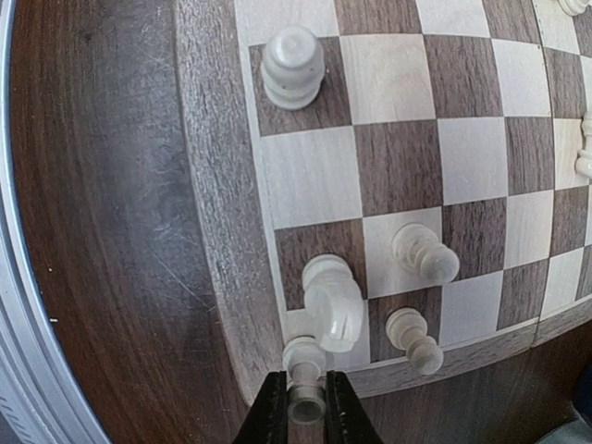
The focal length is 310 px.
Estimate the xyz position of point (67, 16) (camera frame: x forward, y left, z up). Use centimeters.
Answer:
(10.1, 11.4, 10.0)

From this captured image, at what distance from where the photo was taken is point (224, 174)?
0.099 metres

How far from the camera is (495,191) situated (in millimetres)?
102

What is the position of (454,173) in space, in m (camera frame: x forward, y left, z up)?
(0.101, -0.054, 0.016)

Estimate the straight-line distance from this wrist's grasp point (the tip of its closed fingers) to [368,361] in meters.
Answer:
0.035

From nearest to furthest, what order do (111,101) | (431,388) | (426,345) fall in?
(426,345) < (111,101) < (431,388)

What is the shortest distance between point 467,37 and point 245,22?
78 mm

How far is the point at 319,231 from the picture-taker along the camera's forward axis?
0.104 m

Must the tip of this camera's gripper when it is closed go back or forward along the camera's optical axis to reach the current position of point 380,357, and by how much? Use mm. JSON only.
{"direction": "forward", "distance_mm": 24}

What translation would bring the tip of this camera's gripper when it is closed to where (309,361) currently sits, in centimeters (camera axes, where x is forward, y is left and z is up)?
(0.8, -0.1, 0.6)

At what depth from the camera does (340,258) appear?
0.340 ft

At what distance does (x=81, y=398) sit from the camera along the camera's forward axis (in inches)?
5.87

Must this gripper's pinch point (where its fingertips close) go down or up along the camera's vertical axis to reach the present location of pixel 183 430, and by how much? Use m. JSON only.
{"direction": "down", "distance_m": 0.077}

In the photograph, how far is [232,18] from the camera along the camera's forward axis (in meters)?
0.087

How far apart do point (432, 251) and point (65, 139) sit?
0.522 feet

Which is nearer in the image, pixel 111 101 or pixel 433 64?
pixel 433 64

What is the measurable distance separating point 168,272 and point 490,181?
0.138m

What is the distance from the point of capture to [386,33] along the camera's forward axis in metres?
0.089

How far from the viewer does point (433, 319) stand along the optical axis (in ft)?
0.371

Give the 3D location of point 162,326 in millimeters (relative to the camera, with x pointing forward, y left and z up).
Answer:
(138, 68, -53)

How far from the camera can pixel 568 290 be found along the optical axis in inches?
4.53

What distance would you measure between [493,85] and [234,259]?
113 mm

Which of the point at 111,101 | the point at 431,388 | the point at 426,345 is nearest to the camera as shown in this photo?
the point at 426,345

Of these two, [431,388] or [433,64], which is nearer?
[433,64]

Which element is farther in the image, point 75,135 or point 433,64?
point 75,135

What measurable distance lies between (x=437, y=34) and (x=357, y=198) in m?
0.066

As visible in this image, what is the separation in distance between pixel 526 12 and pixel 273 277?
5.85 inches
